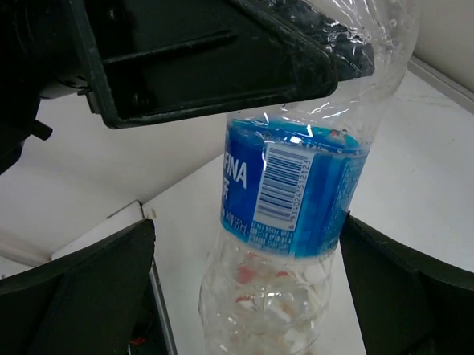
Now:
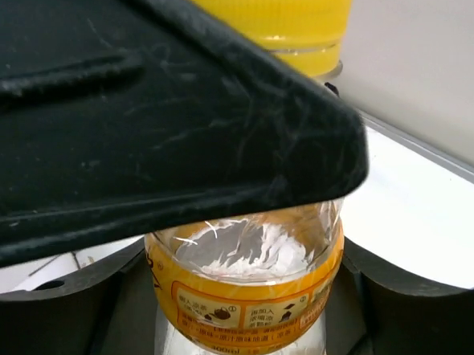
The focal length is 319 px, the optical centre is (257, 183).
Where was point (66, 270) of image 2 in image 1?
[134, 218]
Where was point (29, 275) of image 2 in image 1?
[107, 218]
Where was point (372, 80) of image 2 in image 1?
[471, 44]
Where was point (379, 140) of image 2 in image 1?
[466, 121]
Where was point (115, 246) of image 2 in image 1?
[174, 201]
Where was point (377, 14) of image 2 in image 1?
out of view
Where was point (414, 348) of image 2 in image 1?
on the gripper
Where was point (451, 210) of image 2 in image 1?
out of view
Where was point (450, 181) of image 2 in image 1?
out of view
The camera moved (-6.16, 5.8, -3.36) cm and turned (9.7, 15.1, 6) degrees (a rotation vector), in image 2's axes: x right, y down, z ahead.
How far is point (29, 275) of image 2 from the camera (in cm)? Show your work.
Match in image 1: (107, 218)
Lens distortion: small
Without the rotation = (107, 218) rotated by (-9.7, -15.1, -6) degrees = (-14, 311)
Disparity in x = -14 − 29 = -43 px
Pixels from centre = -14 − 257 = -271 px
Depth = (focal length × move right − pixels from centre × move ahead) ÷ disparity = (319 × (-6.16) − (-271) × (-3.36)) ÷ (-43) = (-1965.04 − 910.56) ÷ (-43) = -2875.6 ÷ (-43) = 66.9 cm
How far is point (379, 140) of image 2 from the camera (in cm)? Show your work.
Match in image 1: (466, 121)
Lens distortion: small
Without the rotation = (466, 121) rotated by (-9.7, -15.1, -6) degrees = (355, 165)
Disparity in y = 165 − 140 = 25 px
Pixels from centre = 165 − 183 = -18 px
Depth = (focal length × move down − pixels from centre × move ahead) ÷ disparity = (319 × 5.8 − (-18) × (-3.36)) ÷ 25 = (1850.2 − 60.48) ÷ 25 = 1789.72 ÷ 25 = 71.6 cm
